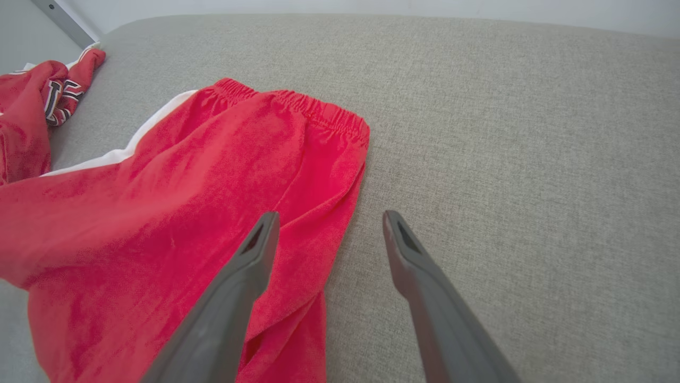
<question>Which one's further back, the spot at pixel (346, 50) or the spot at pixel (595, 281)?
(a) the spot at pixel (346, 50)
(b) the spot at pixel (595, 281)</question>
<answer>a</answer>
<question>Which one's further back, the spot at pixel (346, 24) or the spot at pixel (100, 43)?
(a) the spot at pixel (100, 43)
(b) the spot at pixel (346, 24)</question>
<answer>a</answer>
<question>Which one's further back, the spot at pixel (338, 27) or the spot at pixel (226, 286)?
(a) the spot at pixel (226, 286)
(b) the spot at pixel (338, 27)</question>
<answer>b</answer>
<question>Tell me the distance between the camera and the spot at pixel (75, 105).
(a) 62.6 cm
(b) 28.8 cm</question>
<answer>b</answer>
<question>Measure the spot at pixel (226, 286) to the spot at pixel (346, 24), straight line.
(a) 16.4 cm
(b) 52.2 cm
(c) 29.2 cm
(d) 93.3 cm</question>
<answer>c</answer>
